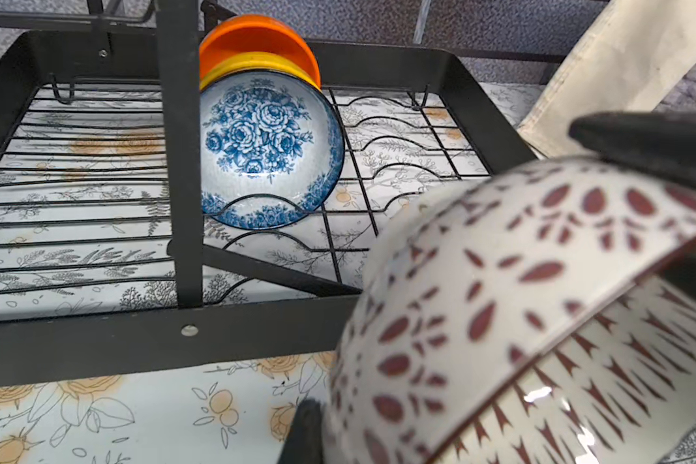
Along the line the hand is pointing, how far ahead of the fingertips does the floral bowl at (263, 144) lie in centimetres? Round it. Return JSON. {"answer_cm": 23}
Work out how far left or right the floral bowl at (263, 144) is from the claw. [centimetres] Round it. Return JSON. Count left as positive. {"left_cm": 5}
